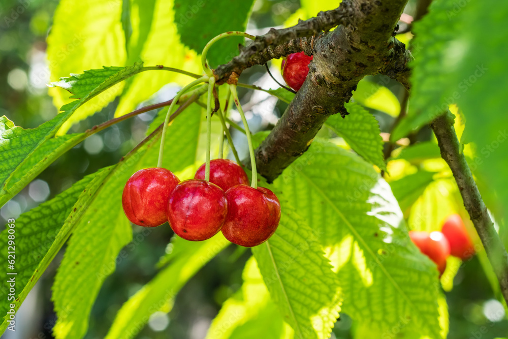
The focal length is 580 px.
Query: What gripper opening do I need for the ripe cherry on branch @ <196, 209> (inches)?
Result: around 0.8 in
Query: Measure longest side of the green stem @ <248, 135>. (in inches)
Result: around 1.5 in
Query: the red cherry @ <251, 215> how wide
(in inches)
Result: around 0.8 in
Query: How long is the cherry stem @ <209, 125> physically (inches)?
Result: around 1.4 in
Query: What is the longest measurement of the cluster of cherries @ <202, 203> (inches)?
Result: around 2.2 in
